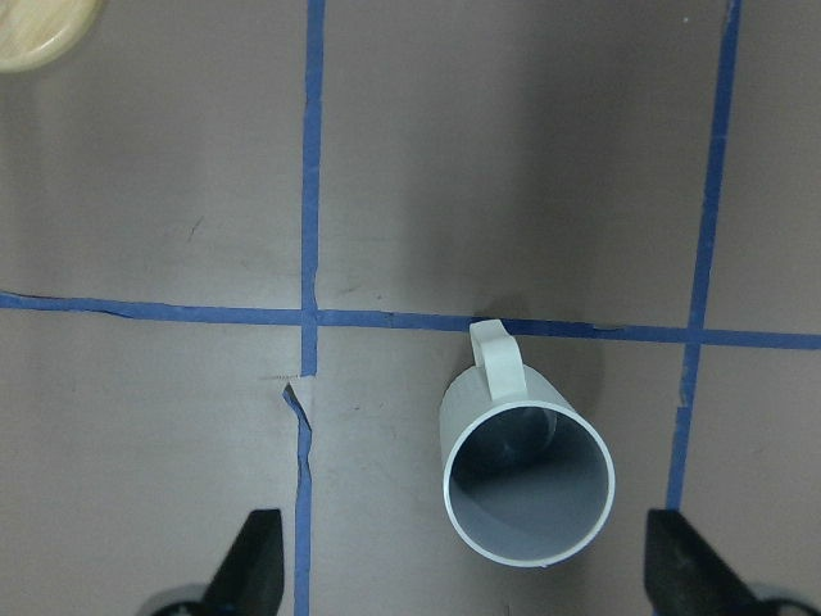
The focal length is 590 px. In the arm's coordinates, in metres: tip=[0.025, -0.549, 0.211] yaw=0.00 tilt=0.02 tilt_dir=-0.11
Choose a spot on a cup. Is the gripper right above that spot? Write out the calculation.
Cup: at (529, 475)
Going straight down, the gripper lands at: (431, 362)
Offset right in the picture ≈ 0.059 m
Offset up in the picture ≈ -0.069 m
Picture right, in the arm's axes = (cos(yaw), sin(yaw)) = (cos(0.00), sin(0.00)) = (1.000, 0.000)
Picture up, in the arm's axes = (-sin(yaw), cos(yaw)) = (0.000, 1.000)
Move = offset right · picture right + offset up · picture up = 0.059 · (1.000, 0.000) + (-0.069) · (0.000, 1.000) = (0.059, -0.069) m
Goal = tip + move = (0.025, -0.549) + (0.059, -0.069) = (0.084, -0.618) m
Distance to move = √(0.059² + (-0.069)²) = 0.091 m
Lined up (within 0.02 m)? 0.091 ≥ 0.02, so no
